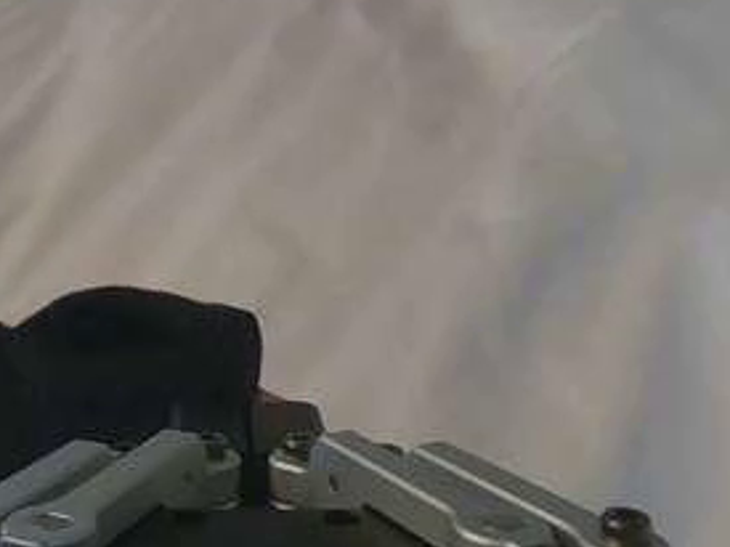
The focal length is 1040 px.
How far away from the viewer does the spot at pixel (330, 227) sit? 47.9 centimeters.
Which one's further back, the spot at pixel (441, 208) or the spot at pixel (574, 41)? The spot at pixel (574, 41).
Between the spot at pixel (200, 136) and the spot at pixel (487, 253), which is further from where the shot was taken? The spot at pixel (200, 136).
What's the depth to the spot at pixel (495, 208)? 46.1 centimeters.
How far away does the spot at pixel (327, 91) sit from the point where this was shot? 60.6 centimeters.
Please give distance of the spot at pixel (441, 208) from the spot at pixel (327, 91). 16.5 centimeters.
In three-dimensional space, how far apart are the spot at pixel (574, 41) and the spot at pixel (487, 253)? 18.8 centimeters.
